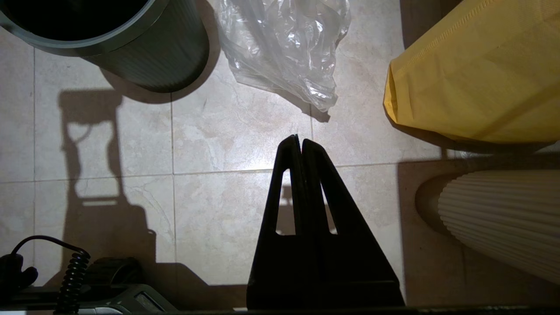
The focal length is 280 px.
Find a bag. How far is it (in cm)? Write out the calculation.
Position in the image: (281, 35)
Edges: (226, 55), (334, 55)
Size in pixels = 334 - 226 = 108 px
True size ≈ 21.6 cm
Depth = focal length * true size / size in pixels = 280 * 21.6 / 108 = 56.0 cm
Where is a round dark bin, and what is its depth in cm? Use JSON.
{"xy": [141, 37], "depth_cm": 37.7}
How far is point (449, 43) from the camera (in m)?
0.39
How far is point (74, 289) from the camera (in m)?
0.35
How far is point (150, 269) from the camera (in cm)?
59.5
